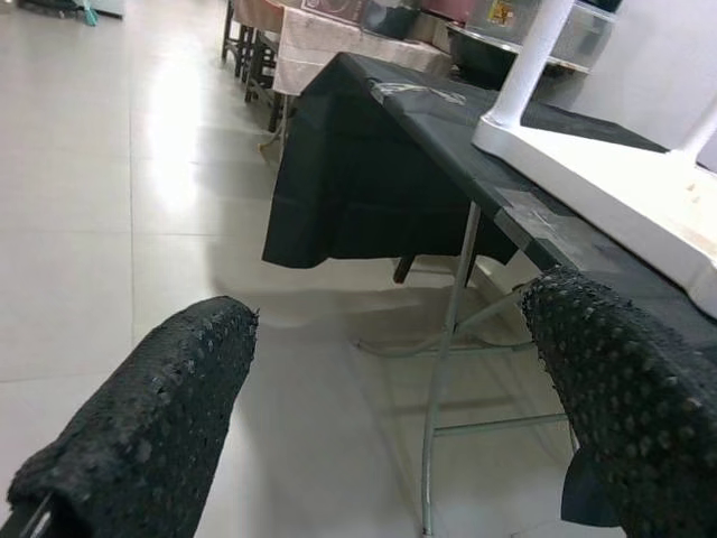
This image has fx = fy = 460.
The point at 537,135 is at a depth of 64.0cm.
The estimated depth of the point at 529,65 from the camera is 58.6cm.
The point at 491,166 is at a depth of 59.6cm.
The front-to-back separation from the point at 78,450 back to the point at 2,377 is 85.3cm.
In camera coordinates, the point at 602,423 has a depth of 7.4cm.
